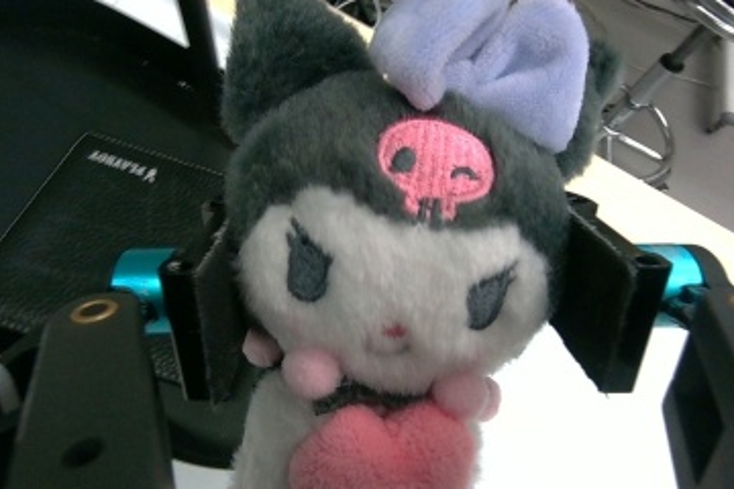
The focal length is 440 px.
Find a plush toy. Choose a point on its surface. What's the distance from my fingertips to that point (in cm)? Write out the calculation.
Where the fingertips would meet: pixel (393, 270), depth: about 11.2 cm
Plush toy: pixel (414, 137), depth: about 8.2 cm
Forward = object depth - fingertip depth = 8.2 - 11.2 = -3.0 cm
Right of the fingertips: about 0.2 cm
Down from the fingertips: about -2.6 cm
Total distance = sqrt(forward^2 + right^2 + down^2) = sqrt((-3.0)^2 + 0.2^2 + (-2.6)^2) = 4.0 cm
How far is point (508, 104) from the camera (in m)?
0.086
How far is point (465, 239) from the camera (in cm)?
7.9
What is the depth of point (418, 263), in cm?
7.8
